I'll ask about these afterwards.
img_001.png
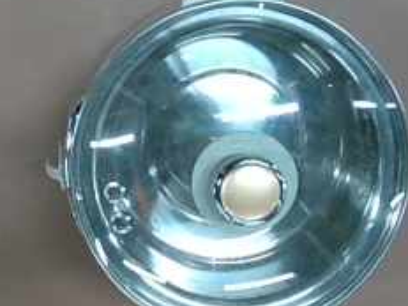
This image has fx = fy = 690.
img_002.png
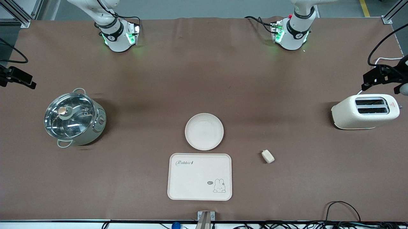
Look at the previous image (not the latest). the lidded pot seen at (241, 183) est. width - 244 mm
